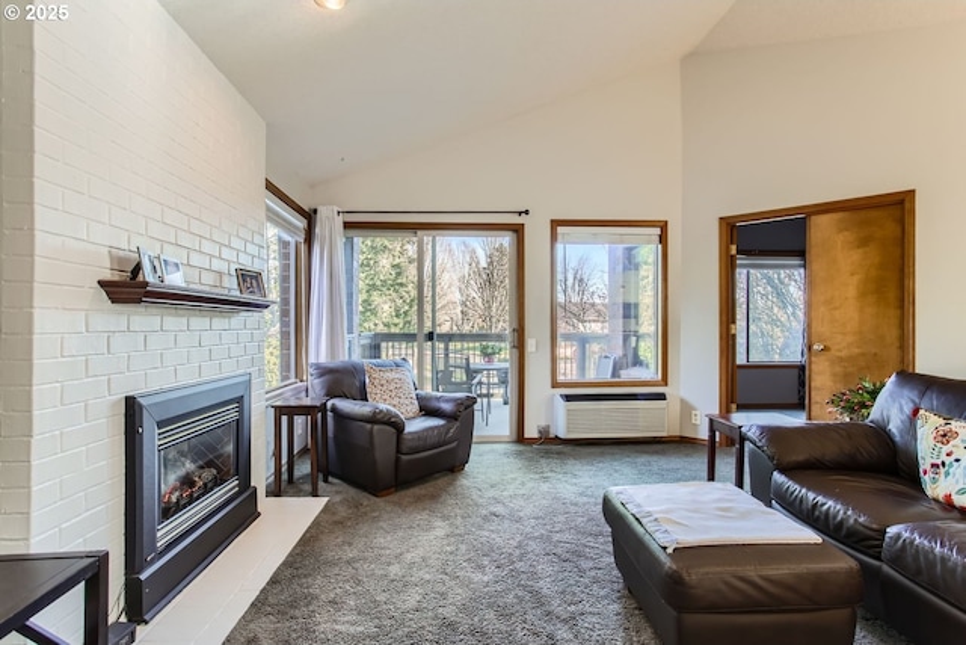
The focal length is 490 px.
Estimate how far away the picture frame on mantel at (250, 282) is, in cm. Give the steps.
Edges: (236, 282), (264, 282)
True span: about 15.3 cm
Apparent span = 264 - 236 = 28 px
Depth = focal length * true span / apparent span = 490 * 15.3 / 28 = 267.8 cm
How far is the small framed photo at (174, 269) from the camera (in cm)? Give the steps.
Edges: (171, 258), (171, 284)
True span: about 10.6 cm
Apparent span = 284 - 258 = 26 px
Depth = focal length * true span / apparent span = 490 * 10.6 / 26 = 199.8 cm
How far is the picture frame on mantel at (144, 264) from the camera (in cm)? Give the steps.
Edges: (141, 247), (141, 281)
True span: about 12.1 cm
Apparent span = 281 - 247 = 34 px
Depth = focal length * true span / apparent span = 490 * 12.1 / 34 = 174.4 cm
